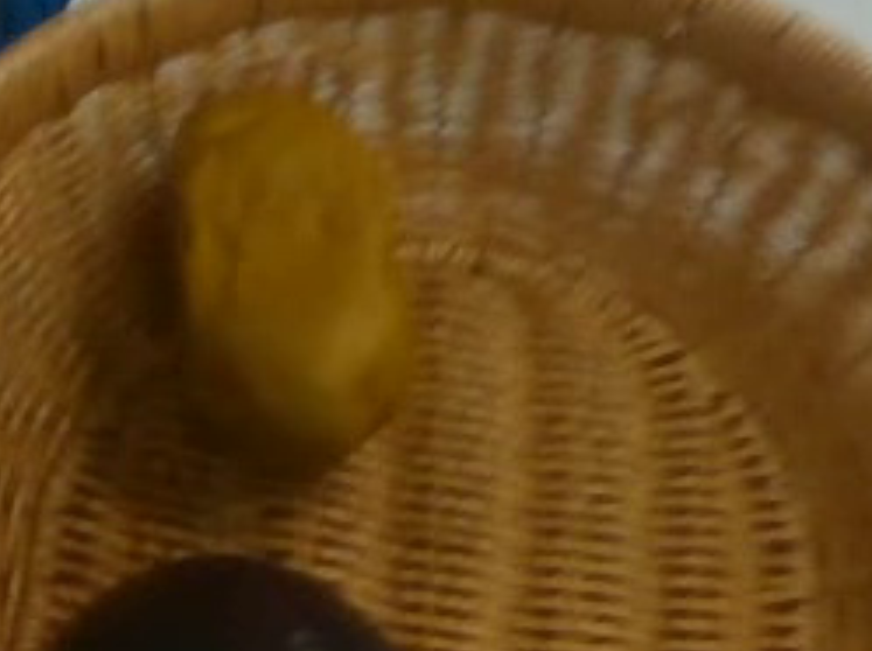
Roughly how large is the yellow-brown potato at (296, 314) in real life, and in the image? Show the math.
Real size ≈ 8.5 cm
Edges: (276, 92), (310, 465)
Size in the image = √((310 − 276)² + (465 − 92)²) = 375 px
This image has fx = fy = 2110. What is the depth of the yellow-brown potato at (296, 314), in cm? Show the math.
Distance from the camera = focal length × real size ÷ size in the image = 2110 × 8.5 ÷ 375 = 47.8 cm
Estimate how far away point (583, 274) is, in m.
0.508
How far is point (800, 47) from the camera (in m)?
0.464
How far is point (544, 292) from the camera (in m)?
0.508
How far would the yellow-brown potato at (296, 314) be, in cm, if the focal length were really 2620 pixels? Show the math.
Distance from the camera = focal length × real size ÷ size in the image = 2620 × 8.5 ÷ 375 = 59.4 cm
